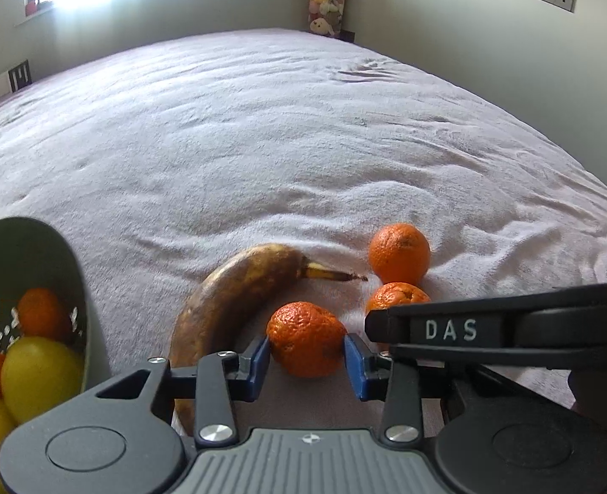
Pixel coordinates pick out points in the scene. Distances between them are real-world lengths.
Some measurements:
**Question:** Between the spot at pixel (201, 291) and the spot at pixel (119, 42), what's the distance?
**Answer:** 210.8 cm

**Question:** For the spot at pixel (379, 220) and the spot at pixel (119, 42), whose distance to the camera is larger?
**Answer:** the spot at pixel (119, 42)

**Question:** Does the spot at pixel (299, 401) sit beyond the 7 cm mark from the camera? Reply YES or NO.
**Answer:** YES

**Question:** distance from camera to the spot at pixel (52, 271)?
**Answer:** 15.6 cm

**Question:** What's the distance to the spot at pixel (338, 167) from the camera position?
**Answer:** 32.5 cm

